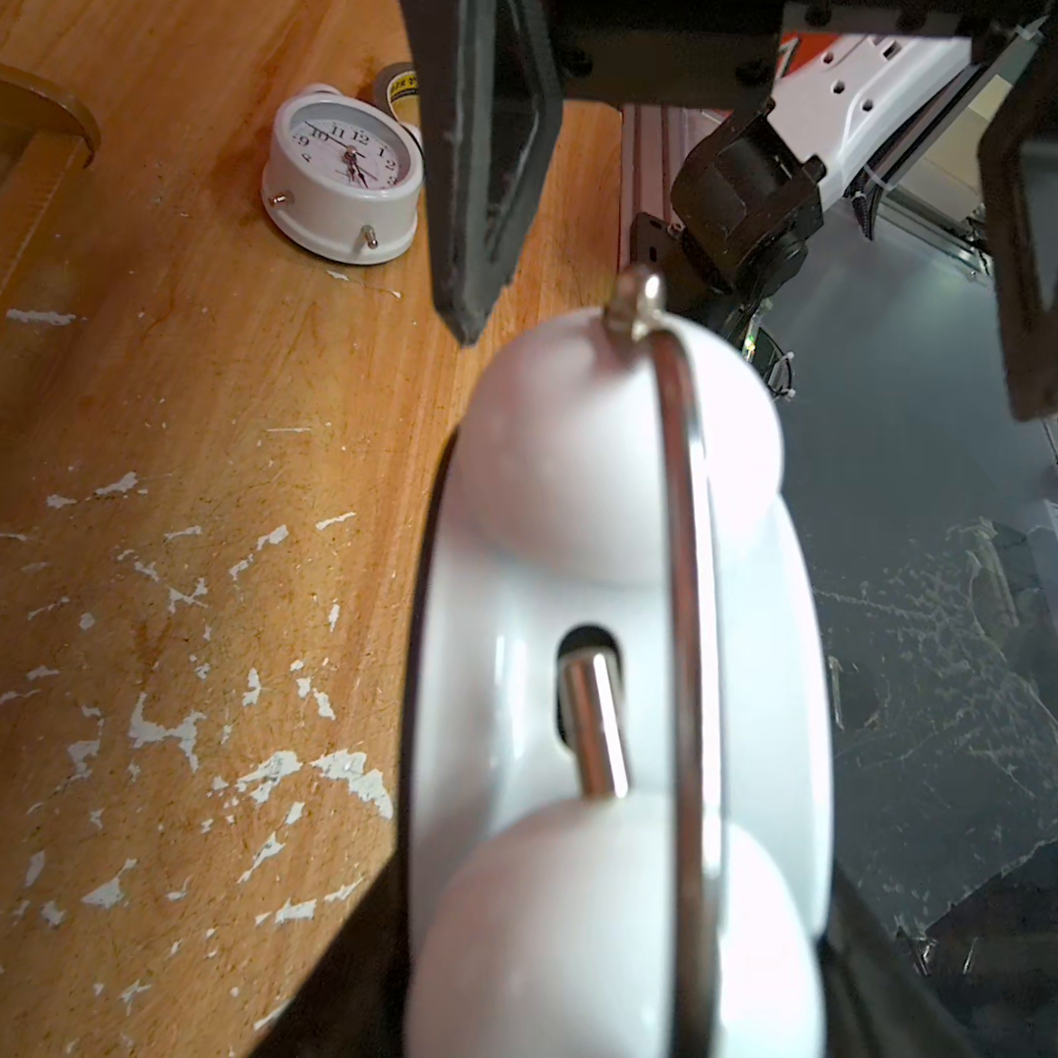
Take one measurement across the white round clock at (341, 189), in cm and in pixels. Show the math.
Physical size ≈ 9.4 cm
Edges: (328, 257), (359, 101)
Size in the image = √((359 − 328)² + (257 − 101)²) = 159 px
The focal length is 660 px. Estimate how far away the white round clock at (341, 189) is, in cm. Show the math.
Depth = focal length × physical size ÷ size in the image = 660 × 9.4 ÷ 159 = 39.0 cm
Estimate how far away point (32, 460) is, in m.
0.28
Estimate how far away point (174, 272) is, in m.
0.34
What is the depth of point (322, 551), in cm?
31.3
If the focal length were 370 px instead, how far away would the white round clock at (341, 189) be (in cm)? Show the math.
Depth = focal length × physical size ÷ size in the image = 370 × 9.4 ÷ 159 = 21.9 cm
